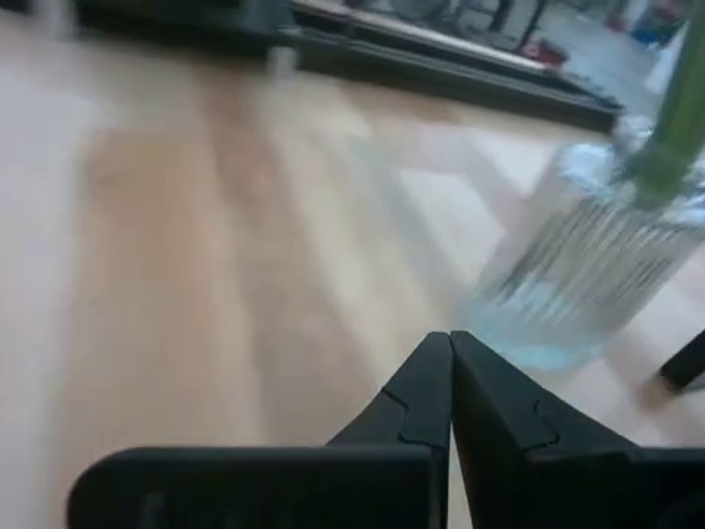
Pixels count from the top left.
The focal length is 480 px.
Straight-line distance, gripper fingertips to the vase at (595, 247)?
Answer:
6.4 centimeters
